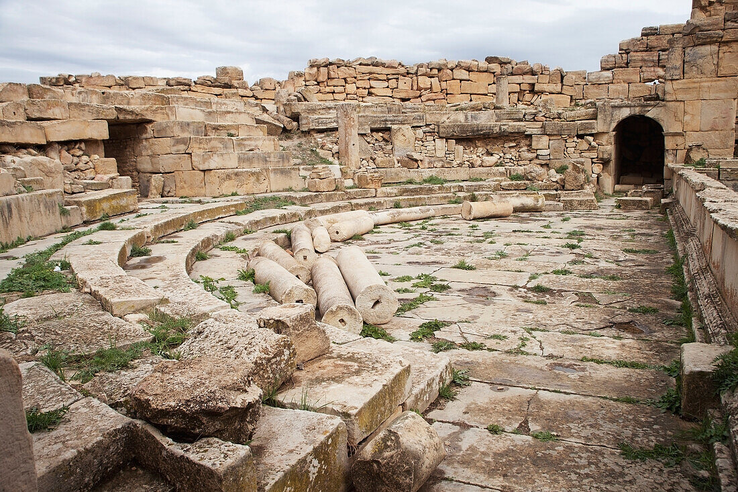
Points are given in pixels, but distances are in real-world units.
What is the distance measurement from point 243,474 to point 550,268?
6351 millimetres

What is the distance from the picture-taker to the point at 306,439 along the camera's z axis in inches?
98.5

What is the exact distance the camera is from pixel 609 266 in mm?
7688

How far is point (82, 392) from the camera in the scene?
2.75m

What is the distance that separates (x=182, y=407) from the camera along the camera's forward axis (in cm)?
226

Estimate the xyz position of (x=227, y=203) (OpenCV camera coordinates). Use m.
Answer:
(-2.90, -0.88, 10.92)

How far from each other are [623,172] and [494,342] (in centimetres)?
1786

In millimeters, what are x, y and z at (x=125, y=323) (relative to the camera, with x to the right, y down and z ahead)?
(-1699, 542, 3711)

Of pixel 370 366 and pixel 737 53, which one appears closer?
pixel 370 366

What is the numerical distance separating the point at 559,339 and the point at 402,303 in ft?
6.06

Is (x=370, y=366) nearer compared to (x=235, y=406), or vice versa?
(x=235, y=406)

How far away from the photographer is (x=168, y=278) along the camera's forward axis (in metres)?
5.45

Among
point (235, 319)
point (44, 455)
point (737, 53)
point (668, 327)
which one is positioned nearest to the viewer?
point (44, 455)

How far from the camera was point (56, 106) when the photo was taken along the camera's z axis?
10.3 m

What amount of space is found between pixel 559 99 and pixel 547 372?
61.4 ft

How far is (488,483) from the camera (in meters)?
2.83

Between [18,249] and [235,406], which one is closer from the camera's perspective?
[235,406]

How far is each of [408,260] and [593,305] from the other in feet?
10.5

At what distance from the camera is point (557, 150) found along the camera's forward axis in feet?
54.9

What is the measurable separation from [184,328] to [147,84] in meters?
16.4

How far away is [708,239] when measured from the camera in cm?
601

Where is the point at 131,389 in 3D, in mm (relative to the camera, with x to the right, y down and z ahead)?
(-1189, 720, 2670)

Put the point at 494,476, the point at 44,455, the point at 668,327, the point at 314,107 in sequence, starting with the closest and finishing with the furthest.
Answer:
the point at 44,455 → the point at 494,476 → the point at 668,327 → the point at 314,107
